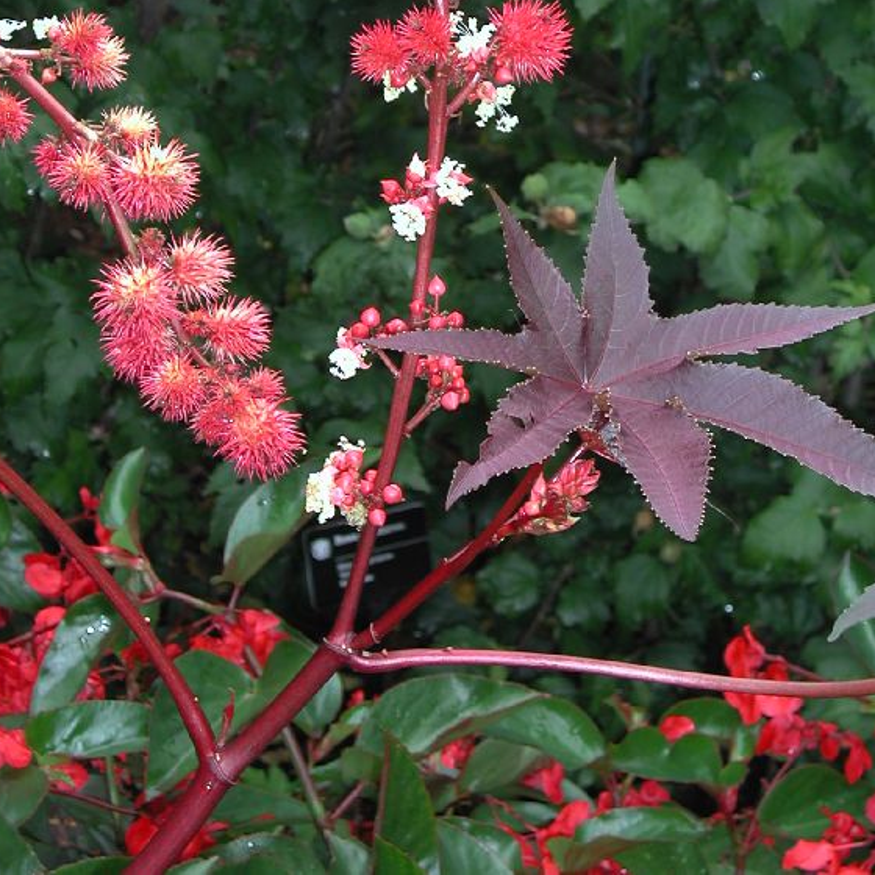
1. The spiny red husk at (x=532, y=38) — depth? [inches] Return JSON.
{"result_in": 30.0}
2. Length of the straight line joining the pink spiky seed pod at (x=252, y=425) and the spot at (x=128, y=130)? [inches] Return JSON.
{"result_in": 3.9}
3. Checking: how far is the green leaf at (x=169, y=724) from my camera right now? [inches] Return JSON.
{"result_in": 37.2}
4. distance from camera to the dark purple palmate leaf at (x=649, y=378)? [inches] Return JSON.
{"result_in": 27.7}
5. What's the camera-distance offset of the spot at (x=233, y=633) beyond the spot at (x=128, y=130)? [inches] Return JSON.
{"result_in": 14.4}
